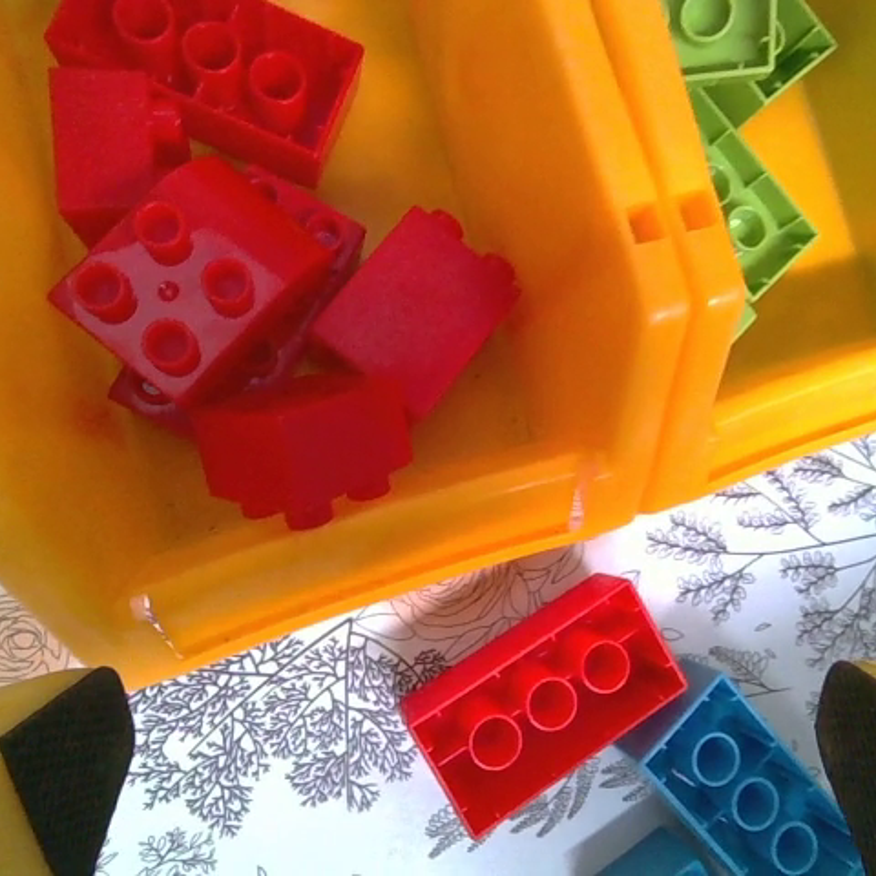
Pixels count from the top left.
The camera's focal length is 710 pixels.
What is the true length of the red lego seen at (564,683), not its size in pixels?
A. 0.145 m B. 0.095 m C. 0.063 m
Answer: C.
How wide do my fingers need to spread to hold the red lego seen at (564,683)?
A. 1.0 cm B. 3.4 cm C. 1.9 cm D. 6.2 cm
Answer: B.
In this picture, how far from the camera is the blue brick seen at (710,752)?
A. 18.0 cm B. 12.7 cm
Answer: A.
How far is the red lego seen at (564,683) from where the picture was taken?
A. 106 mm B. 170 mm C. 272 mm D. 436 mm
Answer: B.
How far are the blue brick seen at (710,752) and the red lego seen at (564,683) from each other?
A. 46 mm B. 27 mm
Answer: A.
